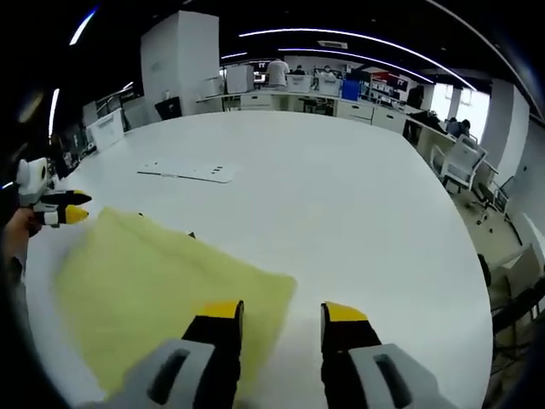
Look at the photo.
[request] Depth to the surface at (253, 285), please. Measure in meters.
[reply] Approximately 0.152 meters.
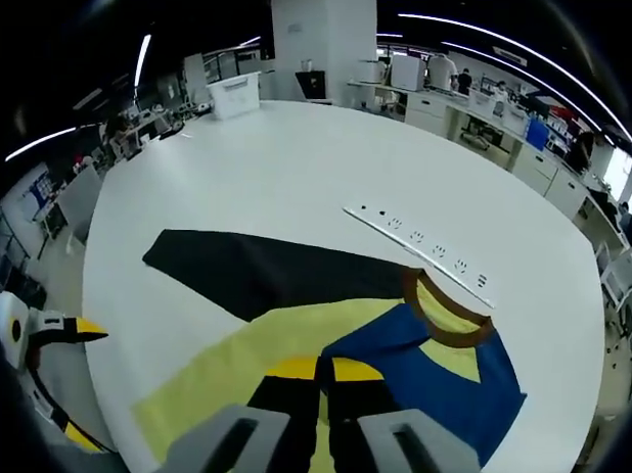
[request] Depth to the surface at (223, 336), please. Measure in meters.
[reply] Approximately 0.223 meters.
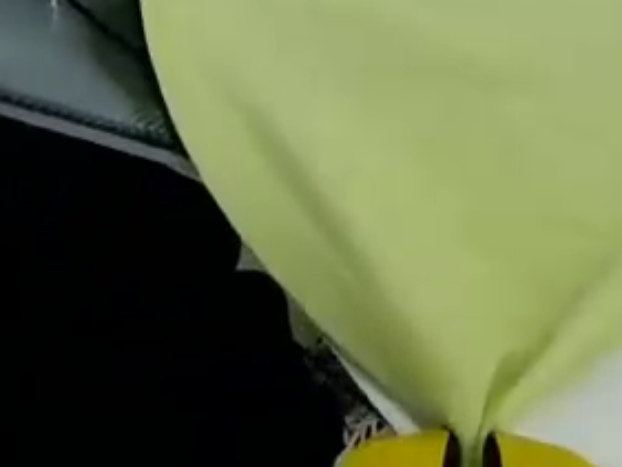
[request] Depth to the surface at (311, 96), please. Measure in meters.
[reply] Approximately 0.167 meters.
